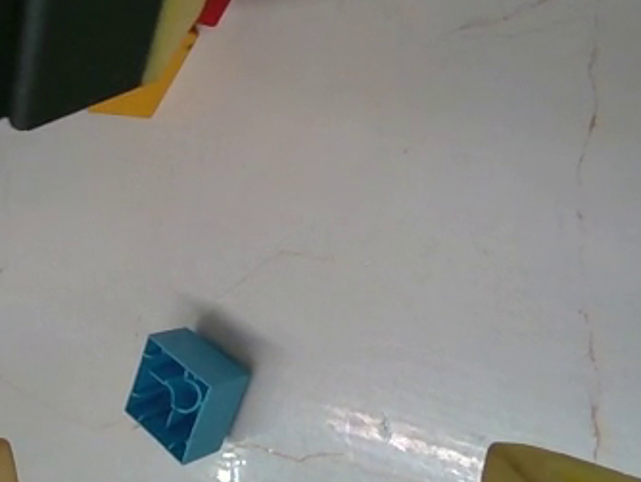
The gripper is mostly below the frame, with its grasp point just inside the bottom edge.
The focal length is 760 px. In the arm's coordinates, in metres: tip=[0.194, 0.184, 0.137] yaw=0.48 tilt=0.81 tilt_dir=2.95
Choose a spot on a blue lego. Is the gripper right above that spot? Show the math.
Blue lego: at (189, 394)
Spot straight below the gripper: (562, 341)
Gap right in the image ≈ -0.121 m
Gap up in the image ≈ -0.032 m
Image right, in the arm's axes = (cos(yaw), sin(yaw)) = (cos(0.48), sin(0.48)) = (0.887, 0.462)
Image up, in the arm's axes = (-sin(yaw), cos(yaw)) = (-0.462, 0.887)
Move = gap right · image right + gap up · image up = -0.121 · (0.887, 0.462) + (-0.032) · (-0.462, 0.887) = (-0.093, -0.084) m
Target = tip + move = (0.194, 0.184) + (-0.093, -0.084) = (0.101, 0.100) m
Length of the move = √((-0.093)² + (-0.084)²) = 0.125 m
Lined up (within 0.02 m)? 0.125 ≥ 0.02, so no
